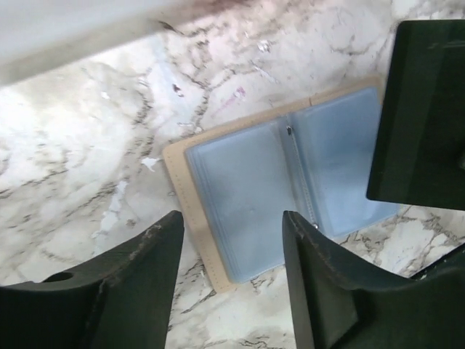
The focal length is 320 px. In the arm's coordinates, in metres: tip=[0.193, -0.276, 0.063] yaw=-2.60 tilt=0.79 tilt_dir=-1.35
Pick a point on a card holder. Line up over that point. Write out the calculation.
Card holder: at (281, 163)
Where the gripper would land: (211, 197)
Error right in the picture ≈ 0.047 m
Error up in the picture ≈ 0.021 m
Picture right, in the arm's axes = (cos(yaw), sin(yaw)) = (cos(-2.60), sin(-2.60)) = (-0.857, -0.516)
Picture up, in the arm's axes = (-sin(yaw), cos(yaw)) = (0.516, -0.857)
Move = error right * picture right + error up * picture up = 0.047 * (-0.857, -0.516) + 0.021 * (0.516, -0.857) = (-0.029, -0.042) m
Target = tip + move = (0.193, -0.276) + (-0.029, -0.042) = (0.164, -0.318) m
Length of the move = sqrt((-0.029)^2 + (-0.042)^2) = 0.051 m
Lined up before the move (within 0.02 m)? 0.051 >= 0.02, so no
